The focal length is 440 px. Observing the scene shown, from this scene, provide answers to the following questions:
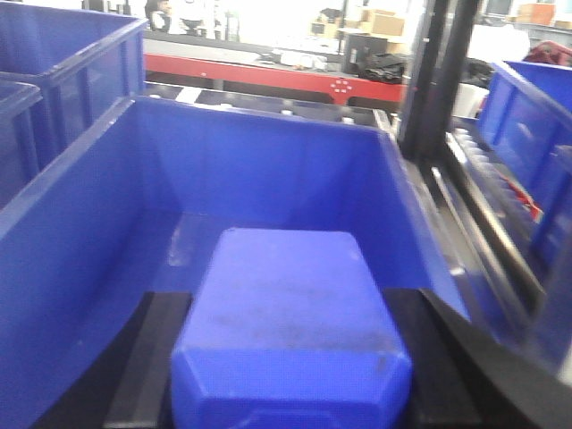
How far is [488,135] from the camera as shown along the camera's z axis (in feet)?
3.329

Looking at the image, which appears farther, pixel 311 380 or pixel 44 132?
pixel 44 132

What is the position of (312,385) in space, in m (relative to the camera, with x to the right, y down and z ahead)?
(0.004, 0.029, 0.071)

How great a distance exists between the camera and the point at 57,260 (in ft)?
1.322

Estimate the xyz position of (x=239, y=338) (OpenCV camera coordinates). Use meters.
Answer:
(-0.008, 0.024, 0.078)

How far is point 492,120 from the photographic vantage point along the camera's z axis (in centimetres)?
100.1

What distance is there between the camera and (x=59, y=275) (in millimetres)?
409

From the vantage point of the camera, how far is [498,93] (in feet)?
3.233

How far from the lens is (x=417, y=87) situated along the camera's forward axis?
2.916 feet

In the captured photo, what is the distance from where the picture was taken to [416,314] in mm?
99

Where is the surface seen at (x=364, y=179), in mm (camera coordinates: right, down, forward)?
(116, -31, 647)

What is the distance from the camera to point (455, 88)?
0.868 metres

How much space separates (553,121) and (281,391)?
33.42 inches

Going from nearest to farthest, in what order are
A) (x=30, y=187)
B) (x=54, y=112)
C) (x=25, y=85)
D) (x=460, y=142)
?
1. (x=30, y=187)
2. (x=25, y=85)
3. (x=54, y=112)
4. (x=460, y=142)

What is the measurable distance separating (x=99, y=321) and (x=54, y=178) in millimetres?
160

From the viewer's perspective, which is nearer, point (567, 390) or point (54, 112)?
point (567, 390)

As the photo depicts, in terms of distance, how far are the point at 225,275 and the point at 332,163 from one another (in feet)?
1.742

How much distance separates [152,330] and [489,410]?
0.063m

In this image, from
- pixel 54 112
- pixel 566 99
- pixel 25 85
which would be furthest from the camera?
pixel 566 99

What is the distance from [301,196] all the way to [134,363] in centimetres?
56.2

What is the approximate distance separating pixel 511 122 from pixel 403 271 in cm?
66.8

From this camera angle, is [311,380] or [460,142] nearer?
[311,380]

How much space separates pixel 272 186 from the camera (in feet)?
2.040
